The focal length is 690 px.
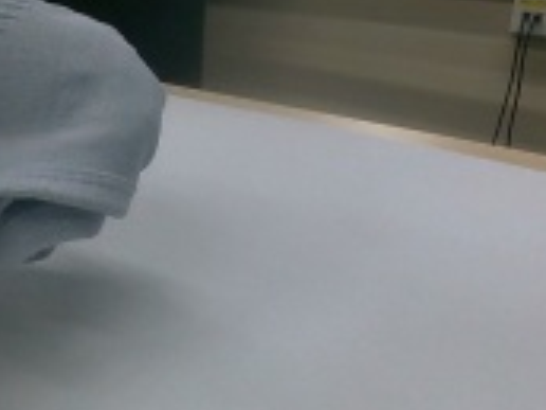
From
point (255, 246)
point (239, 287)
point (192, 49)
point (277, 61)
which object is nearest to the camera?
point (239, 287)

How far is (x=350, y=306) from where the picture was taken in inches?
11.43

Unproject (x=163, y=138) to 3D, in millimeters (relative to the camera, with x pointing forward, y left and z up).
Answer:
(498, 79, 47)

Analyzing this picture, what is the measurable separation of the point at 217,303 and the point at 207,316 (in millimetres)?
12

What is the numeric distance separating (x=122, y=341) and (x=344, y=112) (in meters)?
1.48

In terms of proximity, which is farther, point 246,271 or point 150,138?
point 246,271

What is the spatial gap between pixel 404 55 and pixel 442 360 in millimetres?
1397

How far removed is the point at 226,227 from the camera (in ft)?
1.18

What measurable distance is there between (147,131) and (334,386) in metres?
0.11

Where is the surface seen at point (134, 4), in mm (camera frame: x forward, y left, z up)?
(1327, 264, 378)

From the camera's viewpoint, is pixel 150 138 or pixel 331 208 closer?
pixel 150 138

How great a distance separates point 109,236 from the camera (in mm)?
346

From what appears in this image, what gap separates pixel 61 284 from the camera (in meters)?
0.30

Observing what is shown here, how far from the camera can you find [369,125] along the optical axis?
617 mm

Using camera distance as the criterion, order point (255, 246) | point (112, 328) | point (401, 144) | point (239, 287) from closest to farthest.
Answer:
point (112, 328)
point (239, 287)
point (255, 246)
point (401, 144)

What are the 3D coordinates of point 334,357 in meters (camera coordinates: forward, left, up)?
(0.256, -0.023, -0.057)

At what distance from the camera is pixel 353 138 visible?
20.04 inches

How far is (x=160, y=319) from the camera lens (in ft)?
0.91

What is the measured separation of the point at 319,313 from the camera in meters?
0.29

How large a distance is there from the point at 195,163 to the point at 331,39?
1.27m

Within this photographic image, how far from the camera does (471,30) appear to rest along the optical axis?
4.882 ft

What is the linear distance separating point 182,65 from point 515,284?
4.154ft

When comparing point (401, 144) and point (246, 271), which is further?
point (401, 144)
